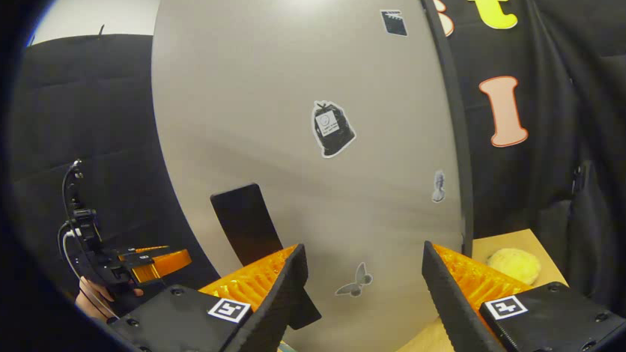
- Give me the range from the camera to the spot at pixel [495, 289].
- The camera is separated from the spot at pixel [495, 289] by 7.3 cm.
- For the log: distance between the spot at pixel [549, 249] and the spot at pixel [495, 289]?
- As the crow flies, the spot at pixel [549, 249] to the spot at pixel [495, 289] is 116.0 cm.
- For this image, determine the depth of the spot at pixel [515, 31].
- The distance between the lens and the spot at pixel [515, 31] is 51.6 cm.
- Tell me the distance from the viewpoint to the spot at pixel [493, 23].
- In camera coordinates, the spot at pixel [493, 23] has a depth of 55.0 cm.
